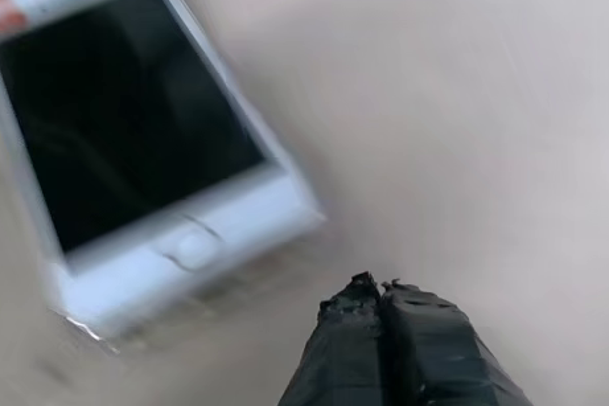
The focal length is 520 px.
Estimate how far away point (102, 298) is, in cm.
11.1
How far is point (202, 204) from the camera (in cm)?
11.9
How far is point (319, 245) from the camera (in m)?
0.123
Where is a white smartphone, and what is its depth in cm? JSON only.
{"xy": [168, 204], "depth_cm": 11.9}
